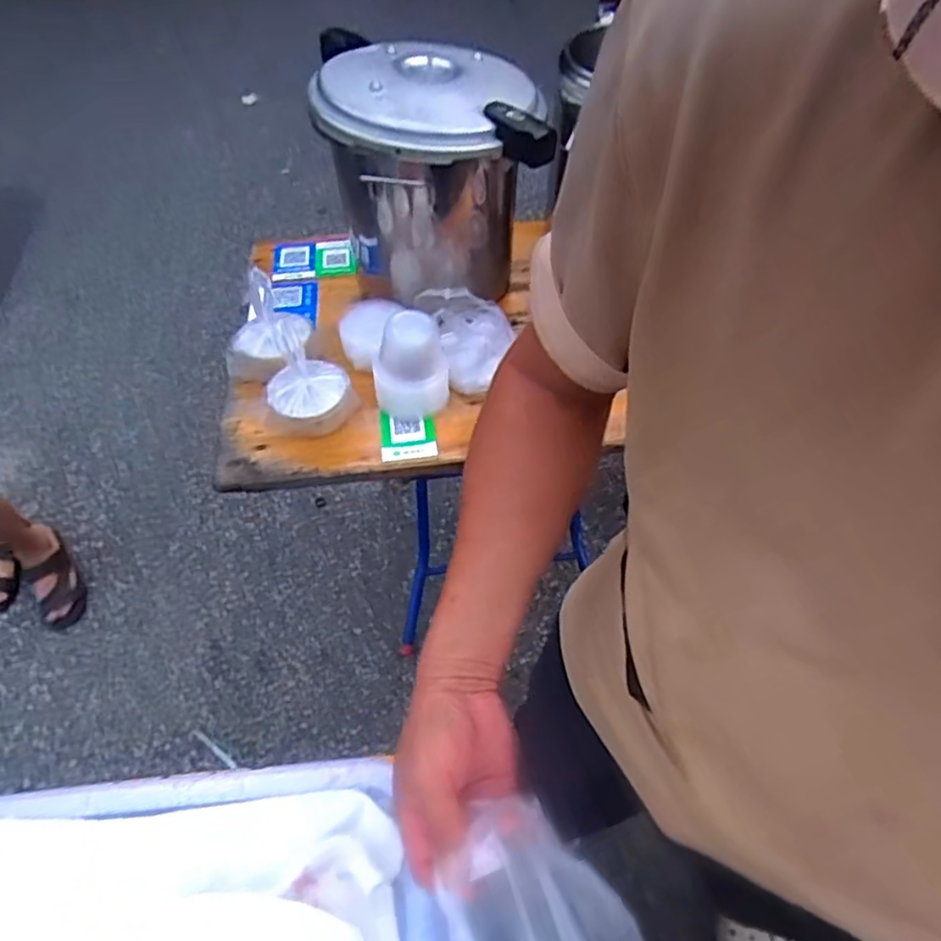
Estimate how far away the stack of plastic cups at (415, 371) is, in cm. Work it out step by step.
Opposite edges: (410, 309), (410, 420)
Physical span ≈ 16.4 cm
Span in the image = 420 - 309 = 111 px
Focal length ≈ 650 px
Distance from the camera = focal length × physical span / span in the image = 650 × 16.4 / 111 = 96.0 cm
